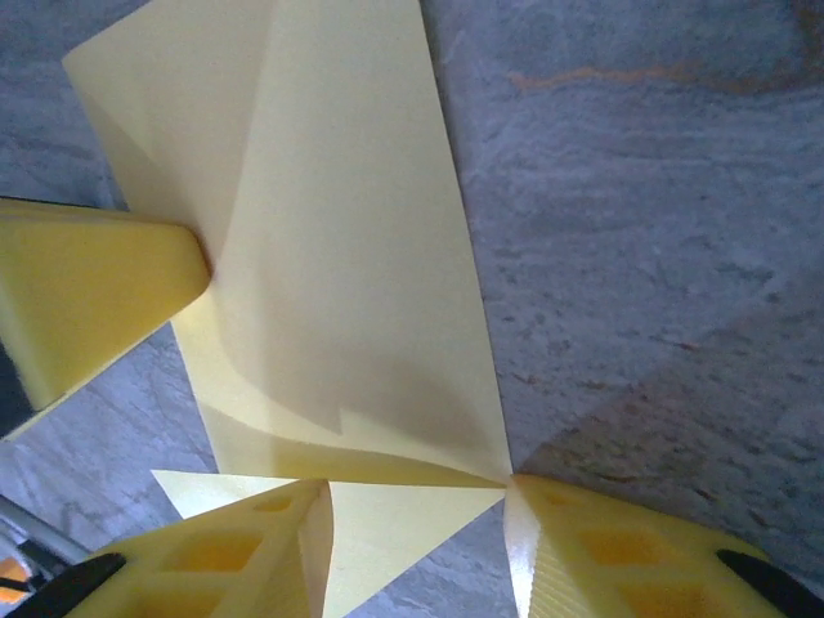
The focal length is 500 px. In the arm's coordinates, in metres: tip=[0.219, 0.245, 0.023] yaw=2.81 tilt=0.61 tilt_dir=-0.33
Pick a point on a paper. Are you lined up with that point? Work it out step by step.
Paper: pixel (348, 258)
Where the gripper would land if it went straight down: (445, 470)
Error right in the picture ≈ -0.021 m
Error up in the picture ≈ 0.042 m
Picture right, in the arm's axes = (cos(yaw), sin(yaw)) = (cos(2.81), sin(2.81)) = (-0.946, 0.326)
Picture up, in the arm's axes = (-sin(yaw), cos(yaw)) = (-0.326, -0.946)
Move = error right * picture right + error up * picture up = -0.021 * (-0.946, 0.326) + 0.042 * (-0.326, -0.946) = (0.006, -0.047) m
Goal = tip + move = (0.219, 0.245) + (0.006, -0.047) = (0.225, 0.198) m
Distance to move = sqrt(0.006^2 + (-0.047)^2) = 0.047 m
Lined up (within 0.02 m)? 0.047 >= 0.02, so no
